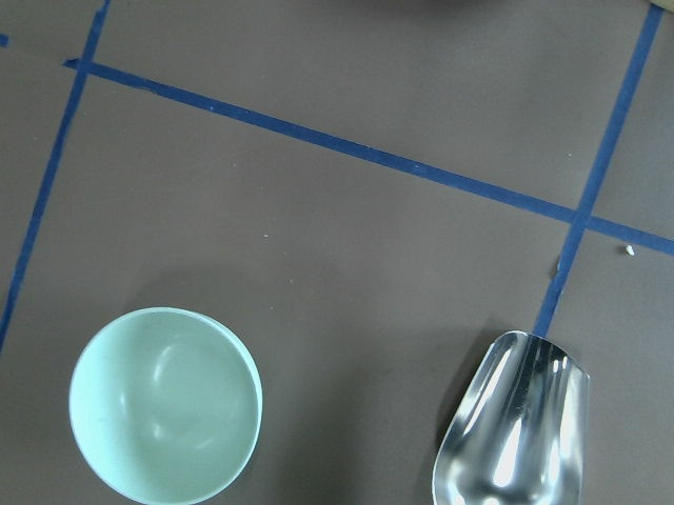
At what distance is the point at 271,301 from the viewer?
37.4cm

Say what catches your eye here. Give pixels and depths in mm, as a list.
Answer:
- metal scoop (516, 426): 333 mm

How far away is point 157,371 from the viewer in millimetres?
375

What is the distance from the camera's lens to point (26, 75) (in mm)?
396

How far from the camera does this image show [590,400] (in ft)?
1.14

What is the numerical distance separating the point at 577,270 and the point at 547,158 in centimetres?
8.4

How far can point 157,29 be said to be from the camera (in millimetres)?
382

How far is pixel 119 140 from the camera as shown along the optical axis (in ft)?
1.27

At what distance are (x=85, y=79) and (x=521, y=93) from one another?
13.30 inches

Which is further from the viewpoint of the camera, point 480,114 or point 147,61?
point 147,61

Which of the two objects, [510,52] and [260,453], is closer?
[510,52]

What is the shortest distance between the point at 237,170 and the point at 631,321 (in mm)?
308

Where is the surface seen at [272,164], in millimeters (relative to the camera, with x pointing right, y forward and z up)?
(-51, 373, 66)

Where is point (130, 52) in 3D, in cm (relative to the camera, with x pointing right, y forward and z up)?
(-16.5, 38.5, 15.8)

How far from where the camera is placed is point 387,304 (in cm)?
36.3

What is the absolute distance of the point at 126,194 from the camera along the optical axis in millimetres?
386

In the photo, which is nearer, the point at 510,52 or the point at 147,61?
the point at 510,52

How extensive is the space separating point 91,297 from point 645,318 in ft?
1.37
